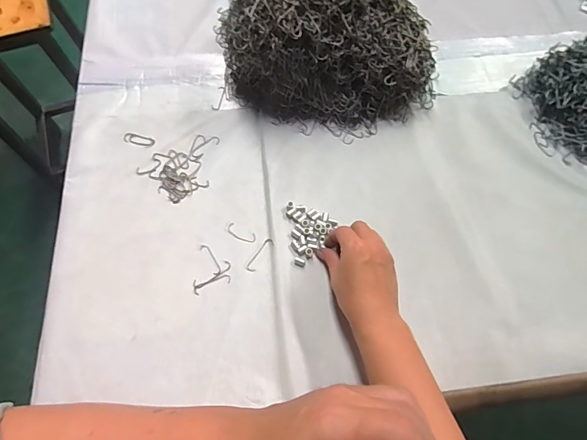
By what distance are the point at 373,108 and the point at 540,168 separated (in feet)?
0.76

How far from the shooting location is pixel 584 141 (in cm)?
50.2

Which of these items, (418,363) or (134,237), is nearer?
(418,363)

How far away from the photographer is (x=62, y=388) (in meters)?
0.39

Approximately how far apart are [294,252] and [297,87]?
21.5cm

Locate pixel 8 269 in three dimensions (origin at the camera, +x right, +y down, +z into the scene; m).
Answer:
(-0.959, 0.168, 1.285)

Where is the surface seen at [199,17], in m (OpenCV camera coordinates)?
(-0.152, -0.326, 0.617)

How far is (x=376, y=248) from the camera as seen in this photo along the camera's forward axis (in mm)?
385

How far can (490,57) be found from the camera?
1.921 feet

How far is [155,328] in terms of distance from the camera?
0.42 meters

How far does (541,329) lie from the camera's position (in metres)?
0.41

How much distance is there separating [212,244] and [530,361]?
368 mm

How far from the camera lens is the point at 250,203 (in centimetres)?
47.9

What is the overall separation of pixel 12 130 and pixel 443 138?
148.9cm

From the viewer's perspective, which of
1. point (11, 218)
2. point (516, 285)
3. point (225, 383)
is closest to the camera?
point (225, 383)

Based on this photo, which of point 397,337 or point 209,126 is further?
point 209,126

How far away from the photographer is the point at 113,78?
561 millimetres

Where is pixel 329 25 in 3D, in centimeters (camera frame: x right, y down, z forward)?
(4.2, -22.8, 44.8)

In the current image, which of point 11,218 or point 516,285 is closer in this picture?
point 516,285

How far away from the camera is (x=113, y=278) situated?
438 mm

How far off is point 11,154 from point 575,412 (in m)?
2.08

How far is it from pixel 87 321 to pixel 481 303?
1.444 feet

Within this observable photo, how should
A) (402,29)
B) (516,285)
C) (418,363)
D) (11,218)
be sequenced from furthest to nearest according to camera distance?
1. (11,218)
2. (402,29)
3. (516,285)
4. (418,363)
